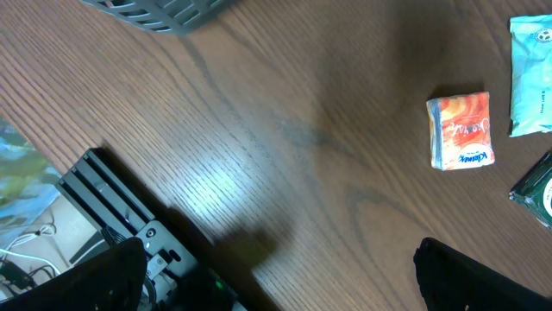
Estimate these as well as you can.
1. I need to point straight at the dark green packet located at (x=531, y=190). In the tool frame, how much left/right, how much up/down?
26.3 cm to the right; 8.6 cm down
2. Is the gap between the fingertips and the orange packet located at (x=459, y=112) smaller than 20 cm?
no
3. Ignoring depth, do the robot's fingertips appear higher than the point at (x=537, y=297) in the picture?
yes
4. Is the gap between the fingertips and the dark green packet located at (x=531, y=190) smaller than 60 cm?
yes
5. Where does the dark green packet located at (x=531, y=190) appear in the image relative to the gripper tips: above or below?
above
